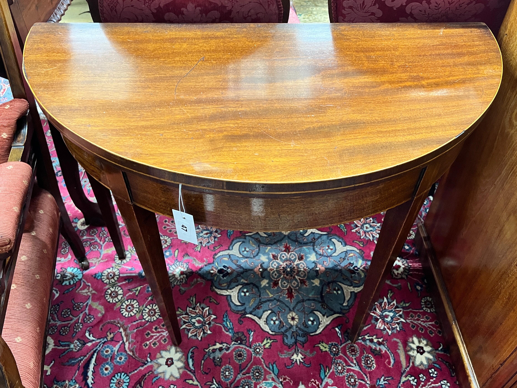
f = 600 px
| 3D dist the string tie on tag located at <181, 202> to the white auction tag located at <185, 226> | 5.1 cm |
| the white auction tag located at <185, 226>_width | 3.2 cm |
